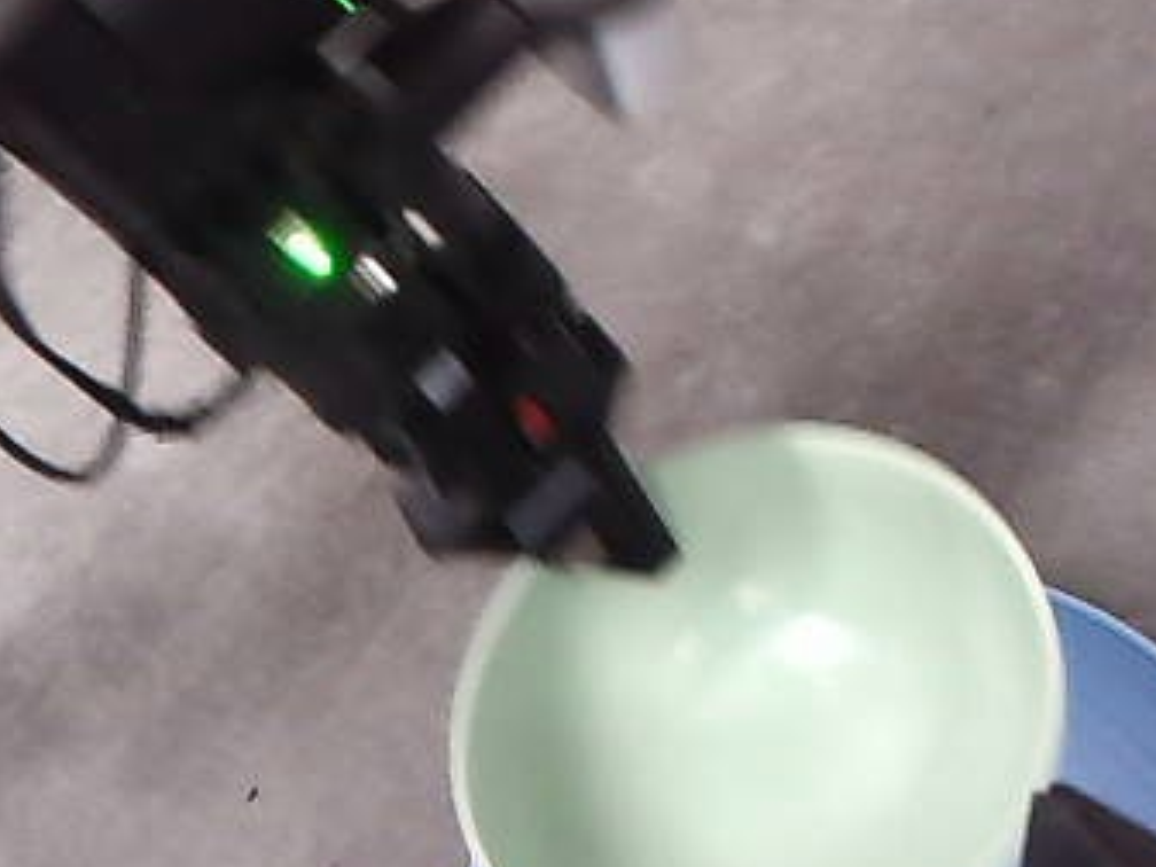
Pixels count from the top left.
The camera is 38.3 centimeters above the table.
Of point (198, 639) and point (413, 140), point (198, 639) is lower.
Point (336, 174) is 22.5 centimeters above the table.
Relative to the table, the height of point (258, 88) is 24.4 centimeters.
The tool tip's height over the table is 27.8 centimeters.
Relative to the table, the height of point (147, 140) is 24.5 centimeters.
